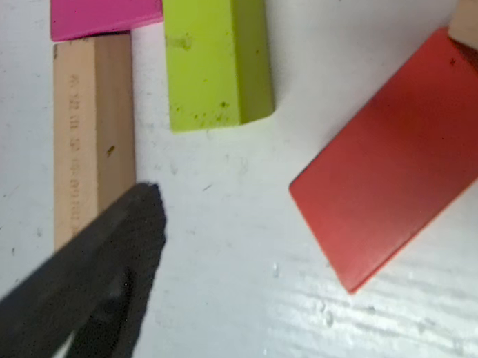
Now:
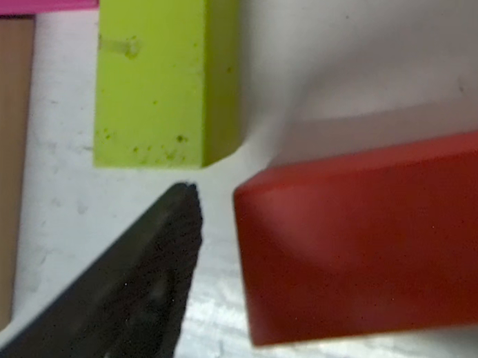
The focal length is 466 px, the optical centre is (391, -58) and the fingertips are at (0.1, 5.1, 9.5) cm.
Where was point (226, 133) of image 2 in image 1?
[258, 99]
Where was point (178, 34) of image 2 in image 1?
[215, 27]
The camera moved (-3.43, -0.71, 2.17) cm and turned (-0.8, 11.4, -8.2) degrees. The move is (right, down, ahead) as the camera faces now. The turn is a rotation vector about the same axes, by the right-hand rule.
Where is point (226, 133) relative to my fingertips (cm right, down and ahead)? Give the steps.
Match in image 1: (258, 99)
Lens distortion: small
With the camera's turn undone = (258, 99) rotated by (0.8, -11.4, 8.2) degrees = (128, 76)
Parallax in x = 128 - 226 = -98 px
Pixels from centre = 128 - 391 = -263 px
Depth = (focal length × move right - pixels from centre × move ahead) / parallax = (466 × (-3.43) - (-263) × 2.17) / (-98) = (-1598.38 - (-570.71)) / (-98) = -1027.67 / (-98) = 10.5 cm
Right of the camera ≈ -3.7 cm
Down from the camera ≈ 4.0 cm
Offset = (right, down, depth) - fingertips = (-3.7, 4.0, 10.5) - (0.1, 5.1, 9.5) = (-3.8, -1.1, 1.0) cm
Between the fingers? maybe
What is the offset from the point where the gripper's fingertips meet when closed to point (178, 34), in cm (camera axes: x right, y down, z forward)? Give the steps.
Match in image 1: (215, 27)
Lens distortion: small
With the camera's turn undone = (215, 27) rotated by (0.8, -11.4, 8.2) degrees = (88, -7)
Parallax in x = 88 - 178 = -90 px
Pixels from centre = 88 - 391 = -303 px
Depth = (focal length × move right - pixels from centre × move ahead) / parallax = (466 × (-3.43) - (-303) × 2.17) / (-90) = (-1598.38 - (-657.51)) / (-90) = -940.87 / (-90) = 10.5 cm
Right of the camera ≈ -4.8 cm
Down from the camera ≈ 1.9 cm
Offset = (right, down, depth) - fingertips = (-4.8, 1.9, 10.5) - (0.1, 5.1, 9.5) = (-4.9, -3.2, 1.0) cm
Between the fingers? no
